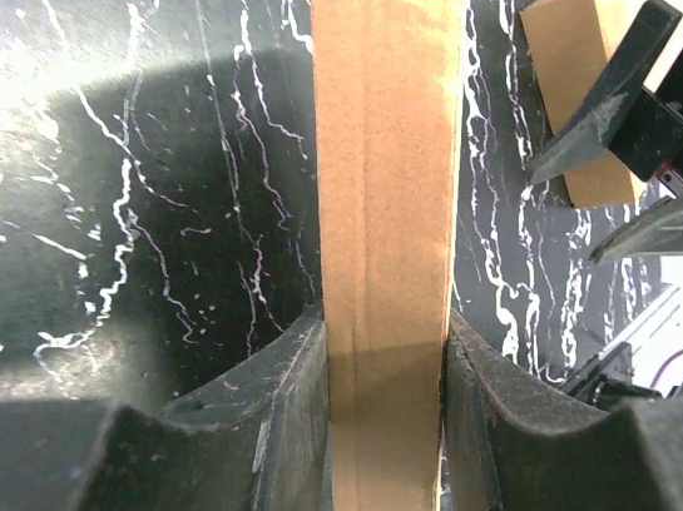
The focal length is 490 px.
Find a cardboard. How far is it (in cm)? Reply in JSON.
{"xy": [389, 6], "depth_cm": 9.6}
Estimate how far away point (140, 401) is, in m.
0.210
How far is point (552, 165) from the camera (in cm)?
31.5
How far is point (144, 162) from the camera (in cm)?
20.4
